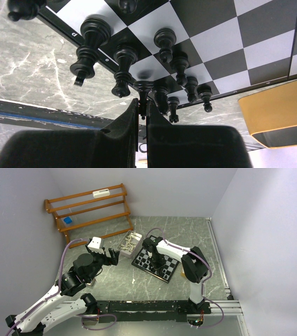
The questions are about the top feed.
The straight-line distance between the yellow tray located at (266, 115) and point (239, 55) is 11.0 cm.
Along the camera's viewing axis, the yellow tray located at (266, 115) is 18.4 cm out.
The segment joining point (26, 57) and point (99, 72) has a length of 7.1 cm.
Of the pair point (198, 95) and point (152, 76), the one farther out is point (198, 95).
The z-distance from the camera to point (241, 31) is 10.4 cm.
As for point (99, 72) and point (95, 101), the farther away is point (95, 101).
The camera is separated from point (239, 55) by 12.4 cm.
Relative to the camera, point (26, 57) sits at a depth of 15.1 cm.
